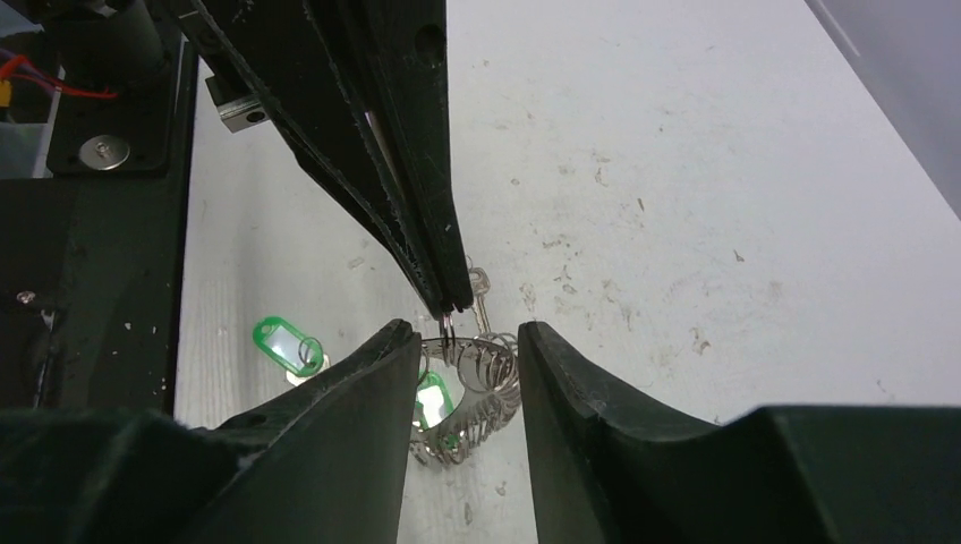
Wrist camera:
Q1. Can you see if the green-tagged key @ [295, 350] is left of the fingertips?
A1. Yes

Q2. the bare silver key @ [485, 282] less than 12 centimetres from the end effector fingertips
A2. No

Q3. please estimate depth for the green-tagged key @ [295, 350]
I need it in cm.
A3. 30.4 centimetres

